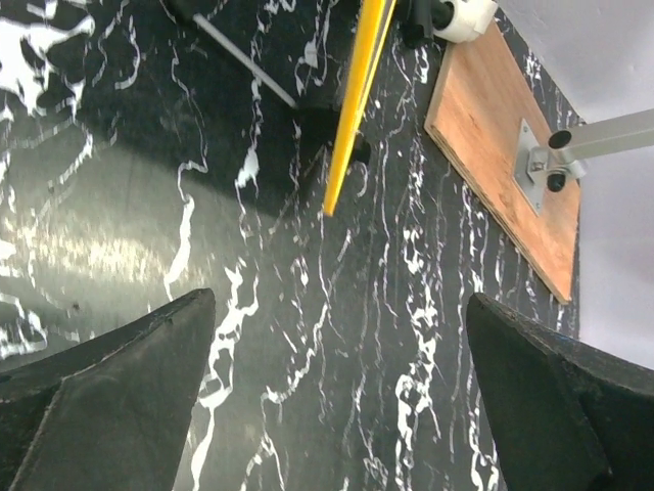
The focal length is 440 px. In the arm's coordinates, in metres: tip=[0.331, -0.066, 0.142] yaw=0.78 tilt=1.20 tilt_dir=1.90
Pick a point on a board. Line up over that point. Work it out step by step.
Board: pixel (483, 101)
Going straight down, the gripper lands at: (160, 301)
Error right in the image ≈ 0.358 m
Error up in the image ≈ 0.231 m
Image right, in the arm's axes = (cos(yaw), sin(yaw)) = (cos(0.78), sin(0.78)) = (0.711, 0.703)
Image up, in the arm's axes = (-sin(yaw), cos(yaw)) = (-0.703, 0.711)
Move = error right × image right + error up × image up = 0.358 × (0.711, 0.703) + 0.231 × (-0.703, 0.711) = (0.092, 0.416) m
New position = tip + move = (0.331, -0.066) + (0.092, 0.416) = (0.423, 0.350) m
Length of the move = √(0.092² + 0.416²) = 0.426 m
Lined up to begin with (within 0.02 m)? 0.426 ≥ 0.02, so no
